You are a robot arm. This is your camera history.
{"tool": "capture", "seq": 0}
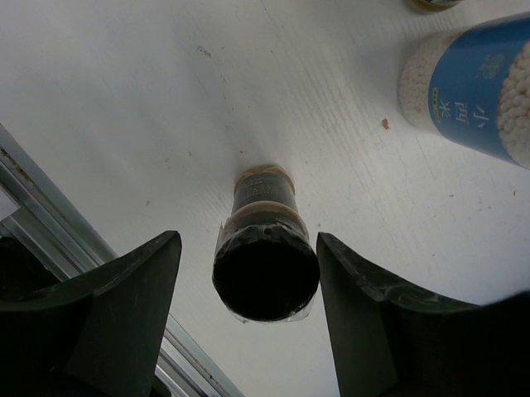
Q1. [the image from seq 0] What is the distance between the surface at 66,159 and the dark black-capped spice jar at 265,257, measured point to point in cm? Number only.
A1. 16.6

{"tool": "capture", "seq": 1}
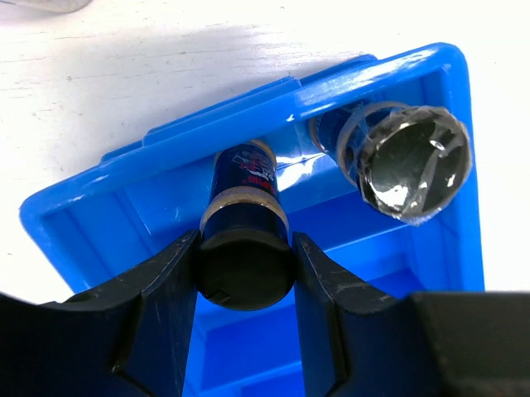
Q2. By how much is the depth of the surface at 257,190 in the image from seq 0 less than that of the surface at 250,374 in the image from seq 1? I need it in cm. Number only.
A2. 5.6

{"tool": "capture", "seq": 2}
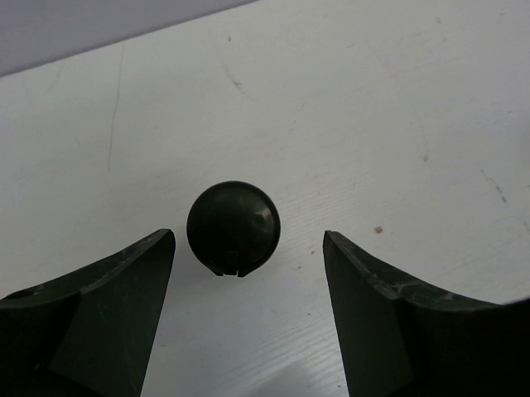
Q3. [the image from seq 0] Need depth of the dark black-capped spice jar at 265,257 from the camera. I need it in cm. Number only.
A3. 12.2

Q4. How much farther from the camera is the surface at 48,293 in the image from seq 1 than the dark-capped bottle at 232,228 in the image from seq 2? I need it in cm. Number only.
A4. 12.8

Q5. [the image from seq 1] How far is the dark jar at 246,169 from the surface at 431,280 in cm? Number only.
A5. 15.3

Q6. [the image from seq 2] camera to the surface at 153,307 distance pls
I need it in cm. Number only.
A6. 12.5

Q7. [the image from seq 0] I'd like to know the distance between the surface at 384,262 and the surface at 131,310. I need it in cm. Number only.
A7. 19.7

